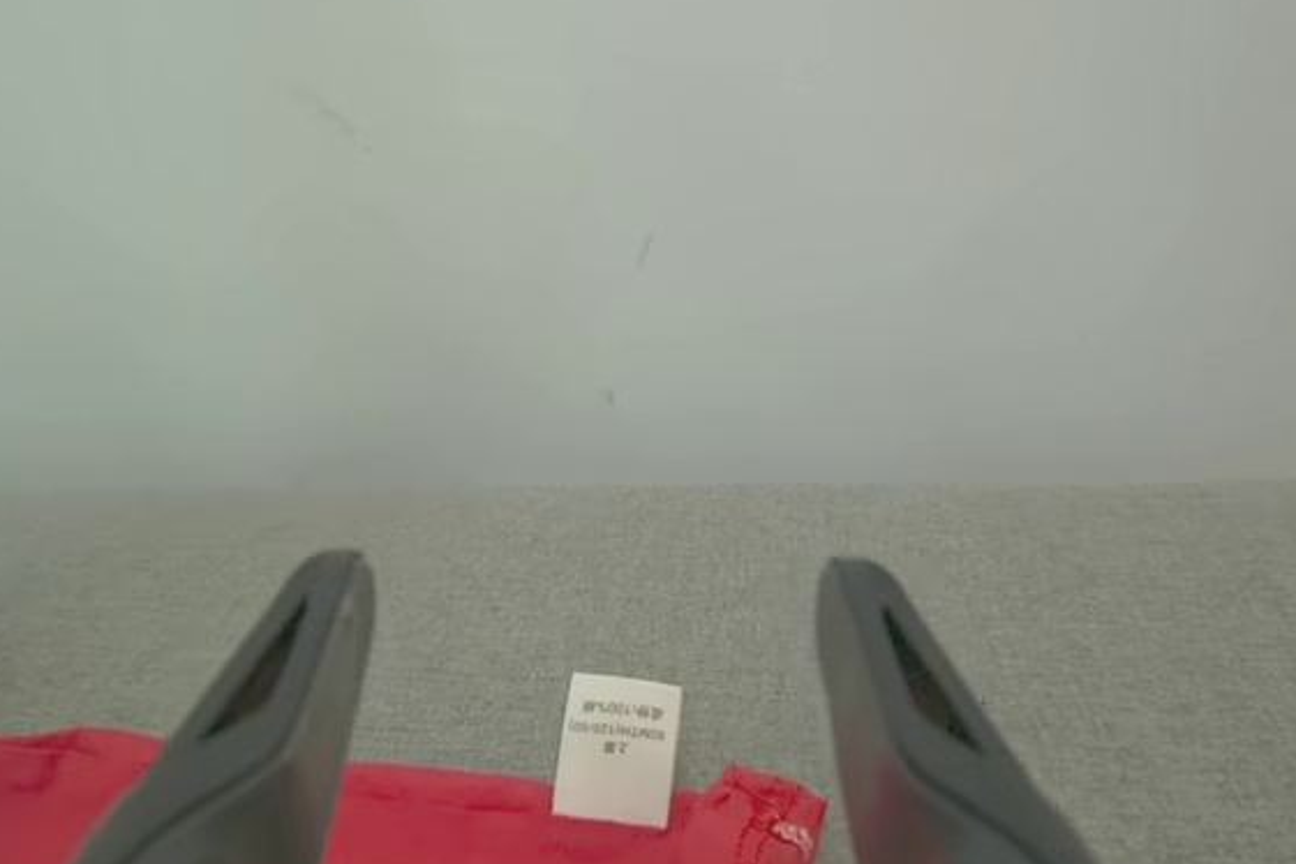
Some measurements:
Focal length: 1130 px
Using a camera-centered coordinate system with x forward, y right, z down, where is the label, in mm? (247, 2, 44)
